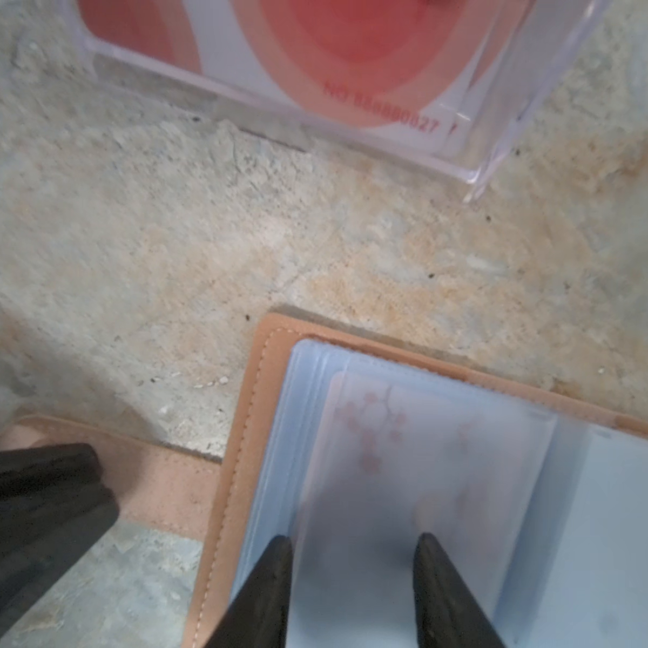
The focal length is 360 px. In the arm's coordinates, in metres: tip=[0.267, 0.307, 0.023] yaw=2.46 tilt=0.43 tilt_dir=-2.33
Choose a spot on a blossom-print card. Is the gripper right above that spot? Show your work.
Blossom-print card: pixel (407, 449)
Spot straight below the gripper: (352, 552)
Offset right in the picture ≈ 0.013 m
Offset up in the picture ≈ 0.026 m
Picture right, in the arm's axes = (cos(yaw), sin(yaw)) = (cos(2.46), sin(2.46)) = (-0.777, 0.630)
Picture up, in the arm's axes = (-sin(yaw), cos(yaw)) = (-0.630, -0.777)
Move = offset right × picture right + offset up × picture up = 0.013 × (-0.777, 0.630) + 0.026 × (-0.630, -0.777) = (-0.026, -0.012) m
Target = tip + move = (0.267, 0.307) + (-0.026, -0.012) = (0.241, 0.295) m
Length of the move = √((-0.026)² + (-0.012)²) = 0.029 m
Lined up (within 0.02 m)? 0.029 ≥ 0.02, so no
